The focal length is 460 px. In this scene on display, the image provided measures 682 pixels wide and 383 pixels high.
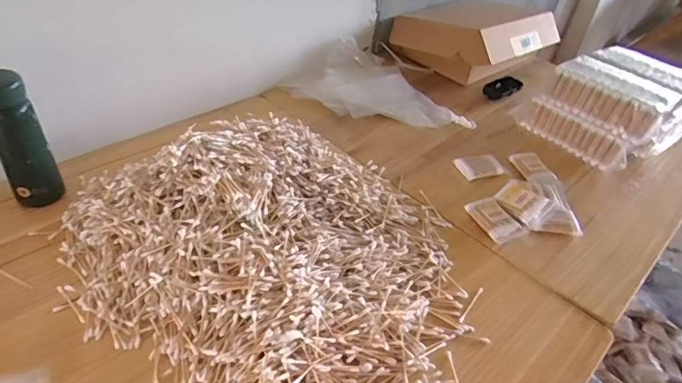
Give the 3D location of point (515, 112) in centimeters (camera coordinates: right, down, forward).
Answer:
(40.3, -18.4, 106.0)

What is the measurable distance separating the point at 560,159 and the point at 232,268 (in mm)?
779

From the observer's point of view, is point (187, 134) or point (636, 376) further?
point (636, 376)

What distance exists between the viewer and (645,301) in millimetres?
1226

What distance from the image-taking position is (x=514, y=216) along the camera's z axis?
801 mm

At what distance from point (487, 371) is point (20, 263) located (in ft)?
2.161

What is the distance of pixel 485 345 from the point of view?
60.7 centimetres

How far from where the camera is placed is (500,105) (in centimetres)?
112.2

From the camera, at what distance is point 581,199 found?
0.873 metres

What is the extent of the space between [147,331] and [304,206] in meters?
0.281

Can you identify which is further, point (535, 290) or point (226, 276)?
point (535, 290)

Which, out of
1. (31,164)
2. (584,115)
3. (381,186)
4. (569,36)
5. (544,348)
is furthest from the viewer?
(569,36)

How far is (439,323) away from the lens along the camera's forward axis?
0.626m

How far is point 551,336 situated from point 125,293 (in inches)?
22.75

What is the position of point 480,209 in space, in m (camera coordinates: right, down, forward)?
(0.247, 0.031, 0.808)

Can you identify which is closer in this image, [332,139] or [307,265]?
[307,265]

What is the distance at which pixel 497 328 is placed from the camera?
0.632m

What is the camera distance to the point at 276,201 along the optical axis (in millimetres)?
715

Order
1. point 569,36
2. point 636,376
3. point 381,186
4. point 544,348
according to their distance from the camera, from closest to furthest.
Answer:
point 544,348 → point 381,186 → point 636,376 → point 569,36

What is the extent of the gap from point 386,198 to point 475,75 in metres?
0.530

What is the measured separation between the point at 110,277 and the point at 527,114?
0.904 metres

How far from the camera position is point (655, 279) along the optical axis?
1.189 m

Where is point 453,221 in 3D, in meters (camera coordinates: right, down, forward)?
(0.198, 0.053, 0.807)
